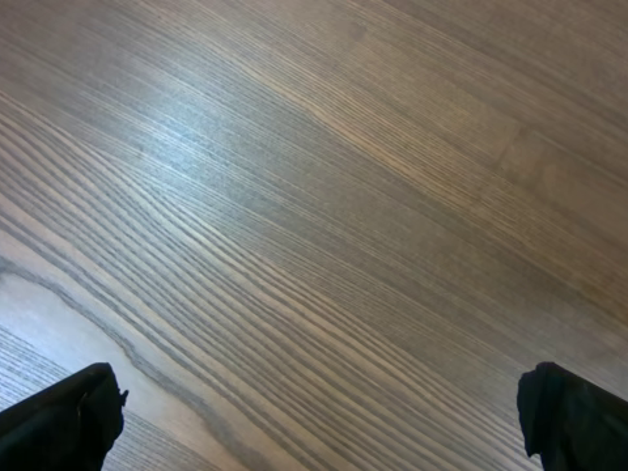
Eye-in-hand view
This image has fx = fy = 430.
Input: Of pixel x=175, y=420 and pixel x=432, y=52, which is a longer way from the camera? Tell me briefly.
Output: That's pixel x=432, y=52.
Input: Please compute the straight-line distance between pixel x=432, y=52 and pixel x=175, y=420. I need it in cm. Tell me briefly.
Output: They're about 37.3 cm apart.
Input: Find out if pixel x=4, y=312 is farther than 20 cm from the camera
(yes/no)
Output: yes
